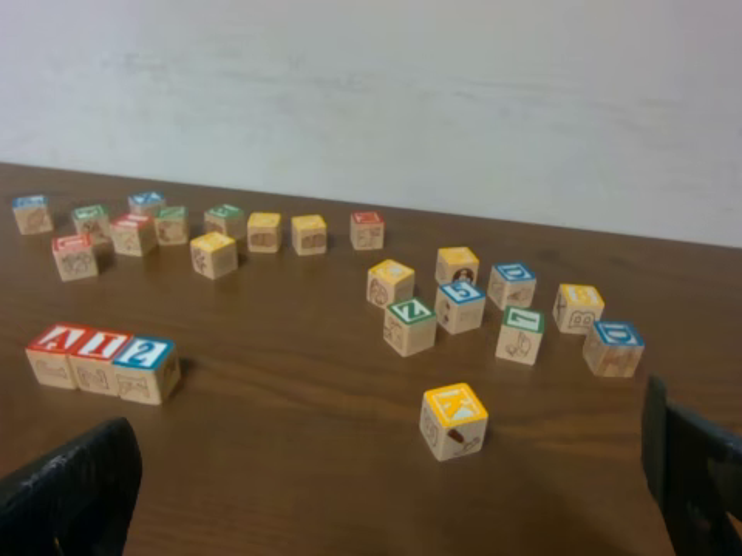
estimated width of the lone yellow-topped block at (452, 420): 4.2 cm.
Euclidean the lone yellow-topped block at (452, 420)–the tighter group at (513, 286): 17.5 cm.
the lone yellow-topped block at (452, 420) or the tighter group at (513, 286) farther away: The tighter group.
